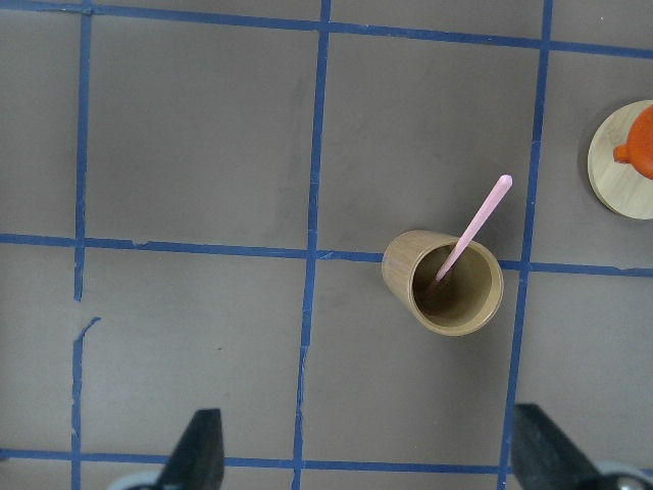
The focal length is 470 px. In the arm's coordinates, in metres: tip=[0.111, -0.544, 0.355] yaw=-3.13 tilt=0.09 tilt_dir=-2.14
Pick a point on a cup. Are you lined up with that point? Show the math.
Cup: at (463, 301)
Going straight down, the gripper lands at: (324, 287)
Error right in the picture ~ 0.130 m
Error up in the picture ~ -0.009 m
Picture right, in the arm's axes = (cos(yaw), sin(yaw)) = (cos(-3.13), sin(-3.13)) = (-1.000, -0.012)
Picture up, in the arm's axes = (-sin(yaw), cos(yaw)) = (0.012, -1.000)
Move = error right * picture right + error up * picture up = 0.130 * (-1.000, -0.012) + (-0.009) * (0.012, -1.000) = (-0.130, 0.007) m
New position = tip + move = (0.111, -0.544) + (-0.130, 0.007) = (-0.019, -0.537) m
Distance to move = sqrt((-0.130)**2 + 0.007**2) = 0.130 m
Lined up (within 0.02 m)? 0.130 >= 0.02, so no
